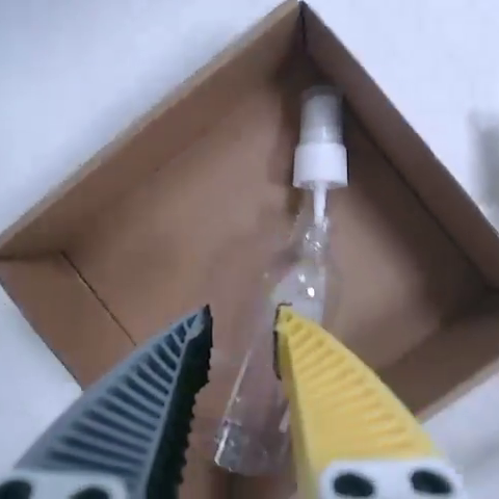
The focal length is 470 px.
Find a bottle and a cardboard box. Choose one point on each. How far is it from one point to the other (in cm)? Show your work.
Bottle: at (301, 280), depth ≈ 22.4 cm
Cardboard box: at (158, 231), depth ≈ 24.3 cm
Difference across the image ≈ 7.6 cm
Depth difference = 24.3 - 22.4 = 1.9 cm
Total distance = √(difference across the image² + depth difference²) = √(7.6² + 1.9²) = 7.8 cm
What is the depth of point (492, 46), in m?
0.226
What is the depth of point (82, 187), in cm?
19.9
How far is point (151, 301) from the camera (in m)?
0.244
